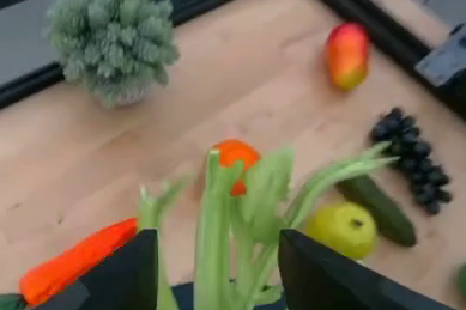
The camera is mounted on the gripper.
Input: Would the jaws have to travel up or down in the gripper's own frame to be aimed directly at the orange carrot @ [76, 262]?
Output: down
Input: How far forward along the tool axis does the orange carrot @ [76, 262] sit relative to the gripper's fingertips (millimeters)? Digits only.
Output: 239
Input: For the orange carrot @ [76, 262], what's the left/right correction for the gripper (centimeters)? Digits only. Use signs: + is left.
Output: 11.9
